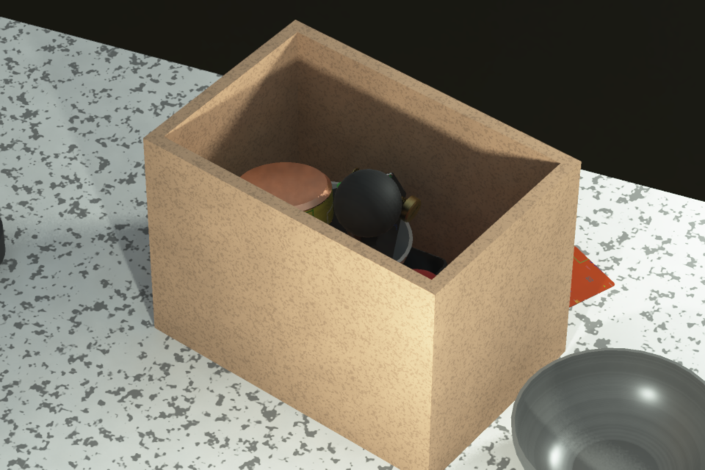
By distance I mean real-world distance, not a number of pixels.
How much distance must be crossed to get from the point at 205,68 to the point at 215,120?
34.27 inches

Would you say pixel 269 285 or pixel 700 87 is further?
pixel 700 87

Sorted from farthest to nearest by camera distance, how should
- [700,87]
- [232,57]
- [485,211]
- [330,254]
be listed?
[232,57] → [700,87] → [485,211] → [330,254]

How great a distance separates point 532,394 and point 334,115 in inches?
12.15

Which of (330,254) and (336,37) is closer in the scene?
(330,254)

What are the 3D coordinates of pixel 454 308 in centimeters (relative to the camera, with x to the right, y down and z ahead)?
(8.0, 5.8, 216.9)

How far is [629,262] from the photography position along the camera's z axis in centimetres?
247.9

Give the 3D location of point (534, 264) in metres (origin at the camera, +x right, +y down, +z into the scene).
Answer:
(0.150, 0.024, 2.260)

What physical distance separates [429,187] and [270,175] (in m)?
0.145

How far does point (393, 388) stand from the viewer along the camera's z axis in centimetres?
223.4

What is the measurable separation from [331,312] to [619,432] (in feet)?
0.910

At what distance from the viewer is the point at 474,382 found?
2.264 m

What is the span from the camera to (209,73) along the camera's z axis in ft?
8.766

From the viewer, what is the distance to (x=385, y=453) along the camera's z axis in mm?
2293

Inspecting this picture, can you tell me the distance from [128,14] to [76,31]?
84 mm

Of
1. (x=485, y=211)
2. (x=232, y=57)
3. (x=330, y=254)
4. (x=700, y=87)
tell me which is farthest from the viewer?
(x=232, y=57)

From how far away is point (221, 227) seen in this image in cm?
226.3

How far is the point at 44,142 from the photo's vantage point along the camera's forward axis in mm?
2595

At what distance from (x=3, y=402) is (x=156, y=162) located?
0.838ft

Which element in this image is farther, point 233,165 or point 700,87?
point 700,87

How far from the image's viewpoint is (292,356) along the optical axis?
2301mm

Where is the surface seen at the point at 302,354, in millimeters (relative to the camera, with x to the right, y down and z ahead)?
(-42, 99, 2290)

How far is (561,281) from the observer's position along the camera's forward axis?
232.1cm
